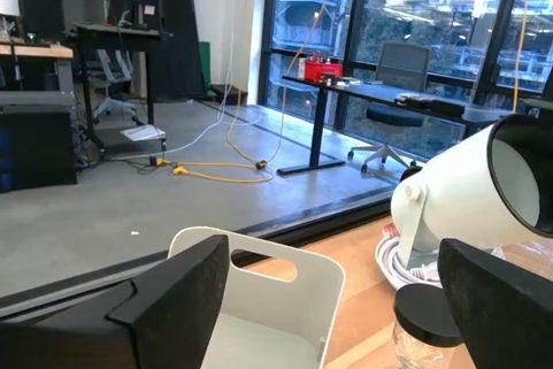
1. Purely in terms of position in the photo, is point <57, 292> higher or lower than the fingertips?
lower
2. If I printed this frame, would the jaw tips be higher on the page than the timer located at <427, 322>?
yes
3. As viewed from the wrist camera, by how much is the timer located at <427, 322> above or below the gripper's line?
down: 8.7 centimeters
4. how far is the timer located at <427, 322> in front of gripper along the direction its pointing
about 7.3 centimeters
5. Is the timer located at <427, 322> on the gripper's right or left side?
right
